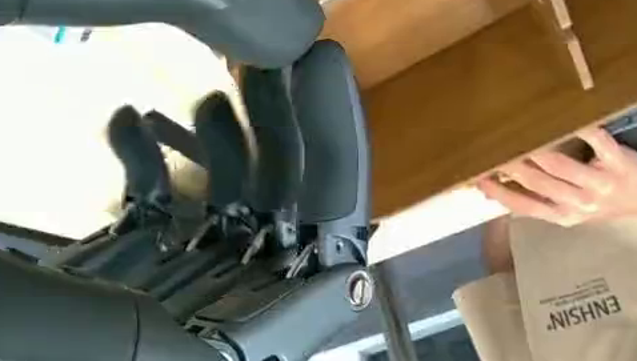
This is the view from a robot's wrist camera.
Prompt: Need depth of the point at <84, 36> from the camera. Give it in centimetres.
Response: 26.2 cm

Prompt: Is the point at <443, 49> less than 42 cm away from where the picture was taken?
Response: yes

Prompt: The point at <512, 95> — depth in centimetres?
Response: 22.1 cm

